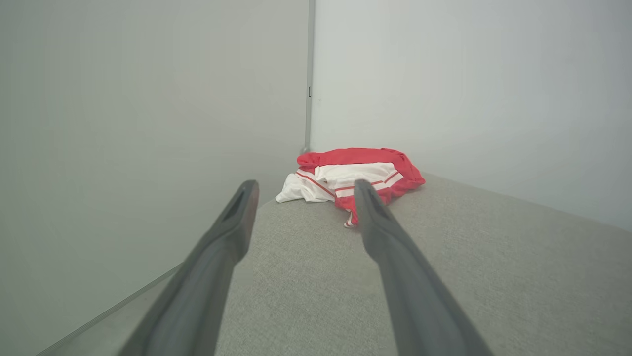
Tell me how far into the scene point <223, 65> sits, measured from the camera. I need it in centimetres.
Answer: 53.7 cm
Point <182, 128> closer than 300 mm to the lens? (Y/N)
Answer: N
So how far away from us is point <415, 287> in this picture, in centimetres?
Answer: 5.8 cm
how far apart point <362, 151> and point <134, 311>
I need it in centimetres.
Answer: 55.9 cm
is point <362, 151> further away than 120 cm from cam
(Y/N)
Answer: N
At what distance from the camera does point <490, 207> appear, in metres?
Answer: 0.405 m
